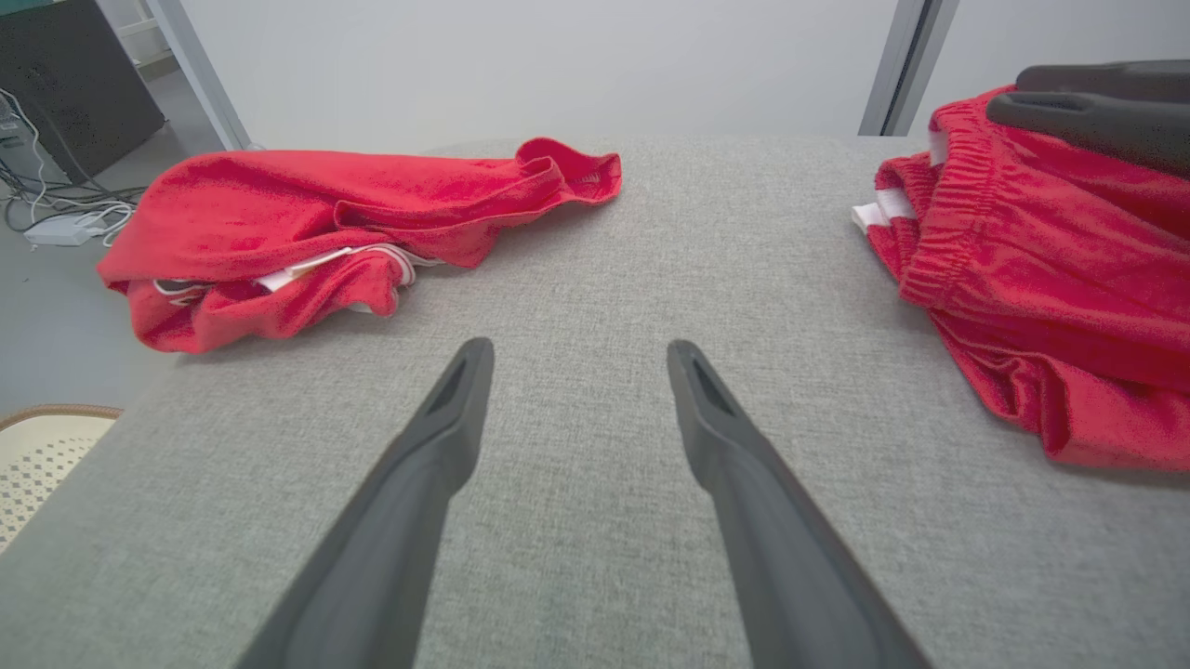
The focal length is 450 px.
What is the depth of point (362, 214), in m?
0.22
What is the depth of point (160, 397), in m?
0.21
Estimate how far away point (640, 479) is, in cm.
15.1
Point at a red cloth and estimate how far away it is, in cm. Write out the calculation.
Position in the image: (245, 212)
Opposite edges: (98, 271), (620, 181)
Size in pixels = sqrt((620 - 98)^2 + (271 - 181)^2) = 530 px
Physical size: about 27.5 cm
Depth = focal length * physical size / size in pixels = 450 * 27.5 / 530 = 23.3 cm
